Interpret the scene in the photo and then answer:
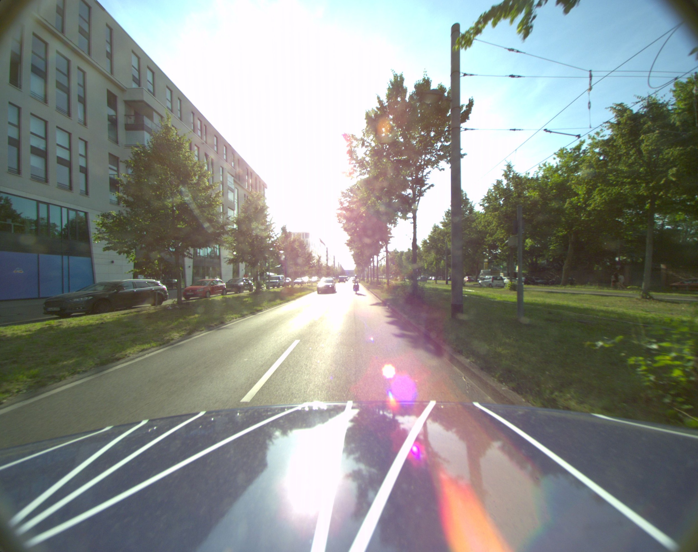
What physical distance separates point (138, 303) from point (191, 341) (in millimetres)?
8179

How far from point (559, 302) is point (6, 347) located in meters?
21.9

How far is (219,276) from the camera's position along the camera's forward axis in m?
40.3

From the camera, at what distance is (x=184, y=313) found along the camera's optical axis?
1131 cm

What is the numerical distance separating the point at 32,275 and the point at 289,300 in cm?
1753

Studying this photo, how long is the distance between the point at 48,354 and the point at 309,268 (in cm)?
4572

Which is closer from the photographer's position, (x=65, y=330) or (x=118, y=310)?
(x=65, y=330)

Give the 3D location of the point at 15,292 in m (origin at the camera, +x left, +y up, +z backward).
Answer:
(21.78, -0.88, -15.95)

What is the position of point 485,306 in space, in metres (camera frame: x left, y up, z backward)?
(-6.90, -1.38, -12.49)

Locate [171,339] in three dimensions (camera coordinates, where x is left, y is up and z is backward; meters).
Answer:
(4.87, -1.65, -6.68)

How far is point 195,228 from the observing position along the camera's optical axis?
38.8 ft

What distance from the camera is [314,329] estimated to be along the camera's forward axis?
7.91m

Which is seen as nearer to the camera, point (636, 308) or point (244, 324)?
point (244, 324)

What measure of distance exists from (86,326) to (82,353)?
12.3ft

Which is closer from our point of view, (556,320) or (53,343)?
(53,343)

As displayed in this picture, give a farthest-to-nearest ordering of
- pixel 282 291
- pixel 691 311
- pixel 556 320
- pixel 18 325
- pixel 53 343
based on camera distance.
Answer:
pixel 282 291 > pixel 691 311 > pixel 18 325 > pixel 556 320 > pixel 53 343

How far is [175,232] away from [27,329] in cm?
542

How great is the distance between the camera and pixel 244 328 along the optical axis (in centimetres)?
840

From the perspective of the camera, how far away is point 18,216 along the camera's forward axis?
3187 cm

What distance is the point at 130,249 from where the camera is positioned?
394 inches

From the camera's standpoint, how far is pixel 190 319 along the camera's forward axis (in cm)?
1009

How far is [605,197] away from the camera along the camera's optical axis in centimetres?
1278

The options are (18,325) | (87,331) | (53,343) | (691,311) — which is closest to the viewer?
(53,343)
